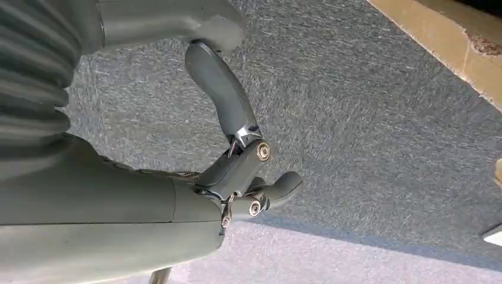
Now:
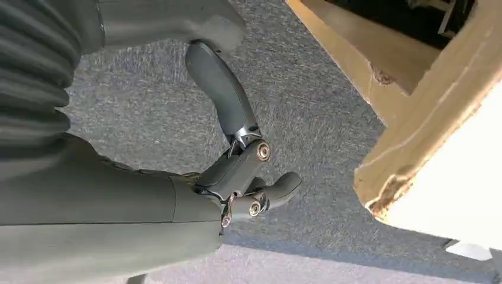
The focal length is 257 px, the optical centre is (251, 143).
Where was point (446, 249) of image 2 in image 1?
[484, 239]
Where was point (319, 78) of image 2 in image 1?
[356, 55]
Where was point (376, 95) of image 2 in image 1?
[477, 69]
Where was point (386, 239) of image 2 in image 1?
[418, 225]
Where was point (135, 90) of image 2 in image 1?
[166, 70]
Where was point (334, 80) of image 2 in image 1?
[372, 56]
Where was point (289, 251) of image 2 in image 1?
[314, 232]
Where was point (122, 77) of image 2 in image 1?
[153, 57]
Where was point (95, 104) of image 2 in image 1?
[127, 84]
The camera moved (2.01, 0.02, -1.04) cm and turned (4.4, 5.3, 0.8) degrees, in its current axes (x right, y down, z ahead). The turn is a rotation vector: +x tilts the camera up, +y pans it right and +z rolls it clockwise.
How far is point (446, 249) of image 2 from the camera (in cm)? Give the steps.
Same point in image 1: (484, 239)
Lens distortion: small
Without the rotation = (484, 239) rotated by (-4.4, -5.3, -0.8) degrees = (451, 251)
Disparity in x = 451 - 446 = 5 px, too small to triangulate
Estimated depth ~ 129.8 cm
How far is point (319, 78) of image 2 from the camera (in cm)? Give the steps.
Same point in image 1: (356, 55)
Lens distortion: small
Without the rotation = (356, 55) rotated by (-4.4, -5.3, -0.8) degrees = (326, 78)
Disparity in x = 326 - 319 = 7 px, too small to triangulate
Estimated depth ~ 79.6 cm
